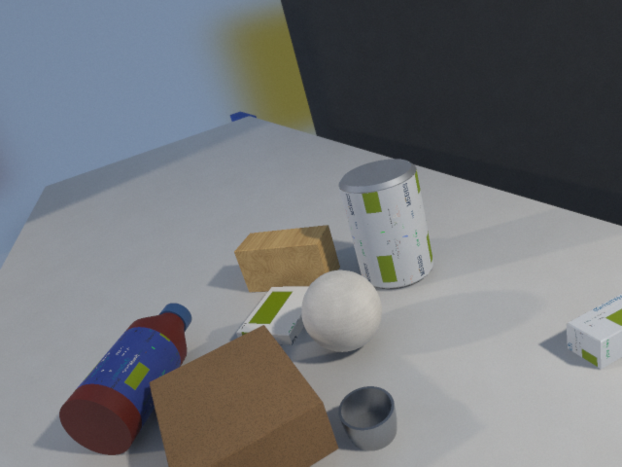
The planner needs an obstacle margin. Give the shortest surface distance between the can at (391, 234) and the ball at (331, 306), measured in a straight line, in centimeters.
4.3cm
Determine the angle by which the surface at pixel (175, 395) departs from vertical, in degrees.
90°
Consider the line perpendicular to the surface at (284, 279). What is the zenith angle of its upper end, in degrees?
90°
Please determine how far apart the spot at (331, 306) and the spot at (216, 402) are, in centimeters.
10.8cm
